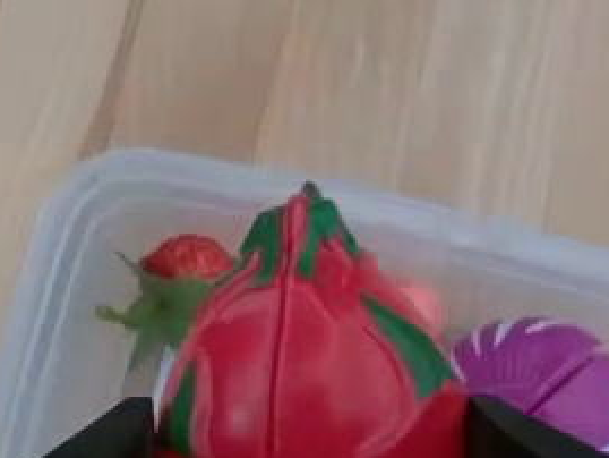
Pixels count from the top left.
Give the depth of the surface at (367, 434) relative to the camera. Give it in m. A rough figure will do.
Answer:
The depth is 0.09 m.
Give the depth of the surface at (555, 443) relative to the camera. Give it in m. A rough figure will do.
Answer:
The depth is 0.09 m.
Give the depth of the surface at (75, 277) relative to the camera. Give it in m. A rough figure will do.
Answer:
The depth is 0.18 m.
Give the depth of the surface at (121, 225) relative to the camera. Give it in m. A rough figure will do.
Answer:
The depth is 0.19 m.
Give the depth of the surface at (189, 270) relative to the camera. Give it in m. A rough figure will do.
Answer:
The depth is 0.19 m.
